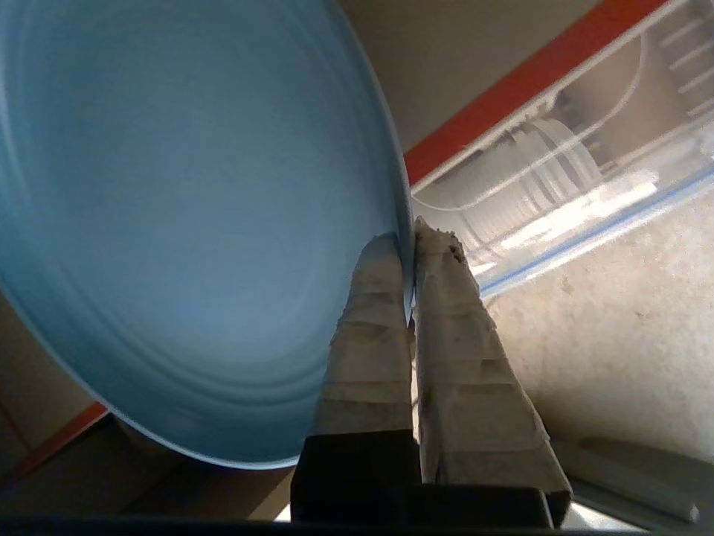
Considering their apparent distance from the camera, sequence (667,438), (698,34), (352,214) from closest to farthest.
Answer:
(352,214)
(698,34)
(667,438)

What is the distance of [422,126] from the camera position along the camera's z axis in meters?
0.13

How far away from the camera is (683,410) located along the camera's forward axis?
23.02 inches

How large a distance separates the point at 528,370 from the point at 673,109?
0.47 meters

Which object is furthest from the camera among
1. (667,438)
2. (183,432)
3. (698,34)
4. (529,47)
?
(667,438)

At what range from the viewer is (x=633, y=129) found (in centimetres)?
29.3

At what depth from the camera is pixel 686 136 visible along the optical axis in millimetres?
266

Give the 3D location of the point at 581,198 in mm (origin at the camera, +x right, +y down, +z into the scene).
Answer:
(146, -45, 307)

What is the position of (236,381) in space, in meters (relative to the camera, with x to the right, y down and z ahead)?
(-0.051, 0.048, 0.203)

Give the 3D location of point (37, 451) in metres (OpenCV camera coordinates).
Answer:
(-0.249, 0.143, 0.376)

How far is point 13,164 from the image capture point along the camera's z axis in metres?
0.20

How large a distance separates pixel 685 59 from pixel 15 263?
36.6cm

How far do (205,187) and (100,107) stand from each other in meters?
0.06

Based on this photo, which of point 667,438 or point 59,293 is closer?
point 59,293

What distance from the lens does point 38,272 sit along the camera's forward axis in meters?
0.21

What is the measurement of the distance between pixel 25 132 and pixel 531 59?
19.9 cm

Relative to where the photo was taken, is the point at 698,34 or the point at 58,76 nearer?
the point at 58,76

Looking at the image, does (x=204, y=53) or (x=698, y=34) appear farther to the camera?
(x=698, y=34)

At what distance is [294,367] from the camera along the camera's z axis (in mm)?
188

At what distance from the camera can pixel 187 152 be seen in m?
0.19

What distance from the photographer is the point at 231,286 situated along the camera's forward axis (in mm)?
204

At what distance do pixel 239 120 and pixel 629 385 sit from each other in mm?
626

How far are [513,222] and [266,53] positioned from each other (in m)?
0.23
